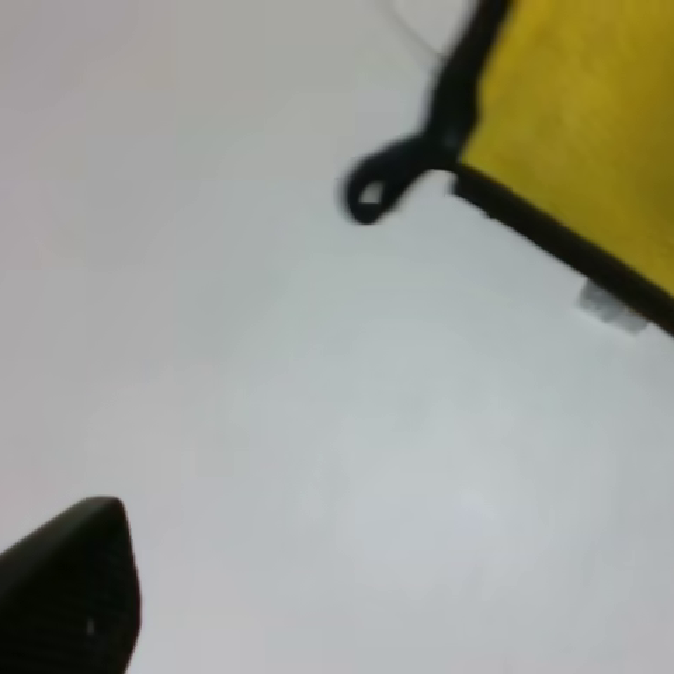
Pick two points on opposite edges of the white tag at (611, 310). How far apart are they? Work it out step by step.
True span: about 2.5 cm
Opposite edges: (581, 291), (640, 329)
Span in the image = sqrt((640 - 581)^2 + (329 - 291)^2) = 70 px
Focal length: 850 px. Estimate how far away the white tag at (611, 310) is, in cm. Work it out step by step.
Distance = focal length * true span / span in the image = 850 * 2.5 / 70 = 30.4 cm
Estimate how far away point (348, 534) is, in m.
0.346
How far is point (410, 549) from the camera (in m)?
0.338
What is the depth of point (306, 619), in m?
0.355
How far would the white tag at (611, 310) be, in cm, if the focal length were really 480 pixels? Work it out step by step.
Distance = focal length * true span / span in the image = 480 * 2.5 / 70 = 17.1 cm
